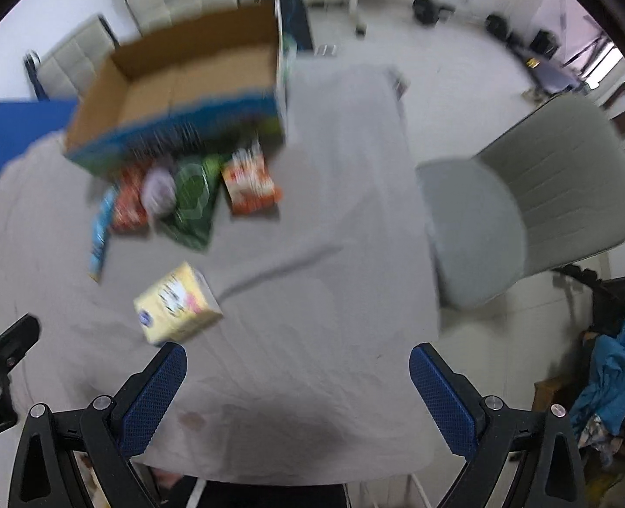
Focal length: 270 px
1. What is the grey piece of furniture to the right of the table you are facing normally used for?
Sitting on
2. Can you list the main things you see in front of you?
I see a cloth-covered table with an open box, several colourful packets and a round pale item on it, and chairs around it.
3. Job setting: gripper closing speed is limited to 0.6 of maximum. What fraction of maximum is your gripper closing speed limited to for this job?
0.6 of maximum
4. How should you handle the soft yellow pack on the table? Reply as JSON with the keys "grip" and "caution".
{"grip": "close the jaws gently on two opposite sides", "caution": "avoid squeezing hard, as the pack could crush"}
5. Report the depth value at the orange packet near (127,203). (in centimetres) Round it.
29 centimetres
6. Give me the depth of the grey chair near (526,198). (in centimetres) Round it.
56 centimetres
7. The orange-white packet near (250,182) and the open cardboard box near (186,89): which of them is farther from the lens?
the open cardboard box
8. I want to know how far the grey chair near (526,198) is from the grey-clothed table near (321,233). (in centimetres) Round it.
66 centimetres
